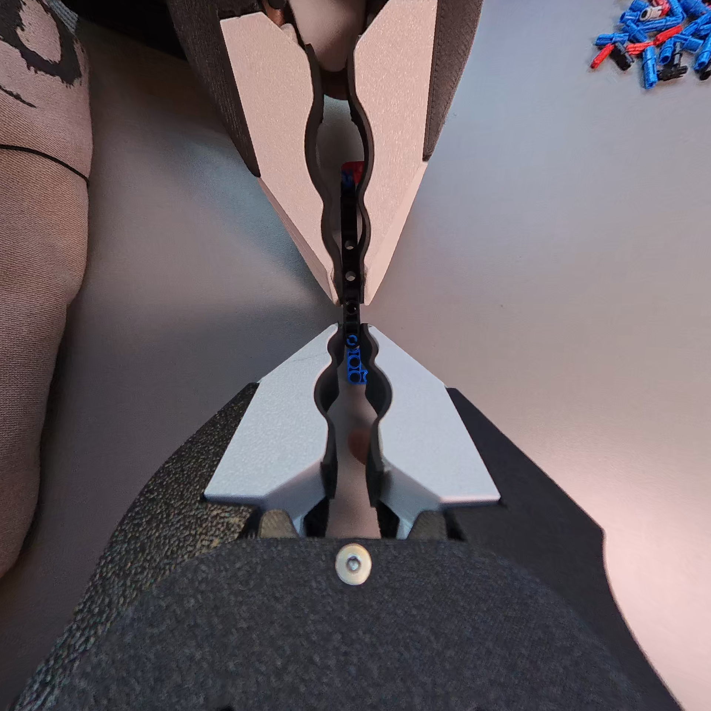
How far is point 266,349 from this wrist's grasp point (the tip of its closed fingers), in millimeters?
52

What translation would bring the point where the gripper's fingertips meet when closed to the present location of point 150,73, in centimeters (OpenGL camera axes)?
(-13.5, 17.0, -4.3)

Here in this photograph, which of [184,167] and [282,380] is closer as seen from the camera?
[282,380]

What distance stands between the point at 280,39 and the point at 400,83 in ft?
0.13

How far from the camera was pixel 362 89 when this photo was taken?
0.10 m

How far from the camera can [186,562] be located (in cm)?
5.3

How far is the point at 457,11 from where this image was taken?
0.288 ft

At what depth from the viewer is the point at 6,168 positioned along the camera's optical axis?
0.14 m

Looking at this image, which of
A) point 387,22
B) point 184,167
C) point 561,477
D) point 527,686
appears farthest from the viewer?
point 184,167

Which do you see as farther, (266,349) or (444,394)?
(266,349)

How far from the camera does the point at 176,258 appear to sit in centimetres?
17.5

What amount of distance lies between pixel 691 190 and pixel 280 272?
23.4 centimetres

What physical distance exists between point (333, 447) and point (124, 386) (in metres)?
0.15

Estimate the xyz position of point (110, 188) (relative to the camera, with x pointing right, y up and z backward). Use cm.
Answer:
(-15.2, 10.3, -18.4)

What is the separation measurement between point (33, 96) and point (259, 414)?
0.20m

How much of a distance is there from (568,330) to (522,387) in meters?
0.04

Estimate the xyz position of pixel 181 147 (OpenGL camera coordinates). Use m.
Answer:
(-0.109, 0.130, -0.186)

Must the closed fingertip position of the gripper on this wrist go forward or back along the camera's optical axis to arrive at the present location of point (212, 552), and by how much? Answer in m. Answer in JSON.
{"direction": "back", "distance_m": 0.102}

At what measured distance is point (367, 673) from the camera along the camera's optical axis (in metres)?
0.04

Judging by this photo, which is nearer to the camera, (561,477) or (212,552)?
(212,552)

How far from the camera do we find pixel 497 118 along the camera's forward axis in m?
0.18

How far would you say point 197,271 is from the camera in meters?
0.17

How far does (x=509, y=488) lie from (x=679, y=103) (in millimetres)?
259

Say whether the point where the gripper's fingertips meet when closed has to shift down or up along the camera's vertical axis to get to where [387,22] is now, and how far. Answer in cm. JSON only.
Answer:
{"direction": "up", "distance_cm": 8.5}

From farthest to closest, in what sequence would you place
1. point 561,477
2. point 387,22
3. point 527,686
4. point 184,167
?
point 184,167, point 561,477, point 387,22, point 527,686

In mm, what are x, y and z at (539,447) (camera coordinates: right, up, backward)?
(93, -46, -150)

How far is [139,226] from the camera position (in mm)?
179
